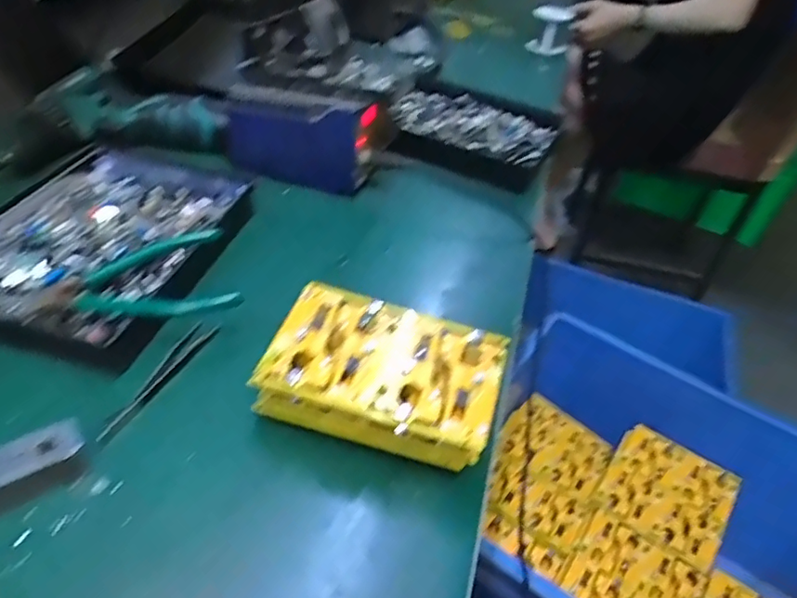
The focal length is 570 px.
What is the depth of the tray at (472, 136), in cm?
73.4
